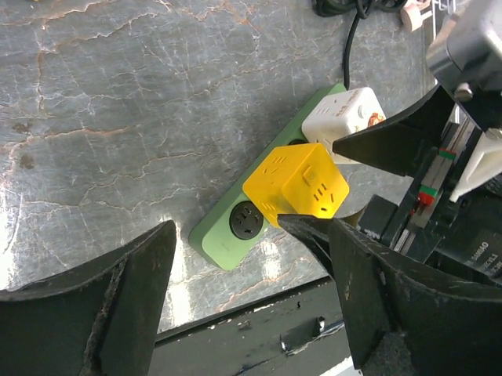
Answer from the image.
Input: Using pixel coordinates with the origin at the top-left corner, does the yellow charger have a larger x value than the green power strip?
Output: yes
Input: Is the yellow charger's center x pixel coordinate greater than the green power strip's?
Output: yes
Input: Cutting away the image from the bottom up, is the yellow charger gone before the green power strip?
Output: no
